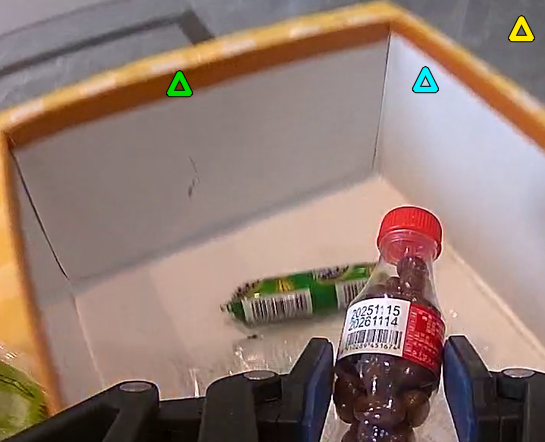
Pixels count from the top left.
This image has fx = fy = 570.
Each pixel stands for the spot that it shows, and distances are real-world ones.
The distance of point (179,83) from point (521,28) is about 1369 mm.
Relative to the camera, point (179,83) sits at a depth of 251 mm.
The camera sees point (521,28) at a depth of 1341 mm.
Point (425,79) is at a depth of 282 mm.
